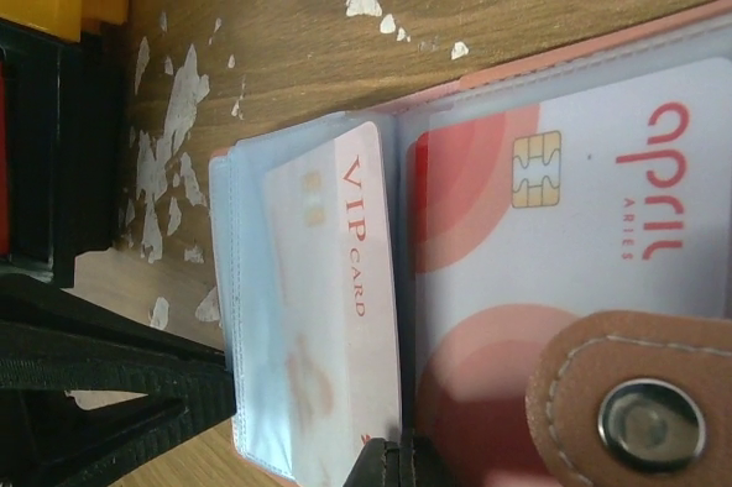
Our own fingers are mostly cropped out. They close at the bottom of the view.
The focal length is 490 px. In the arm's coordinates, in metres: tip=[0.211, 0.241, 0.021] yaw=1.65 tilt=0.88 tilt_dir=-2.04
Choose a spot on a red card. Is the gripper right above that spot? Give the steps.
Red card: at (580, 210)
Going straight down, the gripper lands at: (419, 457)
Error right in the picture ≈ 0.035 m
Error up in the picture ≈ 0.046 m
Picture right, in the arm's axes = (cos(yaw), sin(yaw)) = (cos(1.65), sin(1.65)) = (-0.079, 0.997)
Picture up, in the arm's axes = (-sin(yaw), cos(yaw)) = (-0.997, -0.079)
Move = error right × picture right + error up × picture up = 0.035 × (-0.079, 0.997) + 0.046 × (-0.997, -0.079) = (-0.049, 0.031) m
New position = tip + move = (0.211, 0.241) + (-0.049, 0.031) = (0.162, 0.272) m
Length of the move = √((-0.049)² + 0.031²) = 0.058 m
Lined up (within 0.02 m)? 0.058 ≥ 0.02, so no
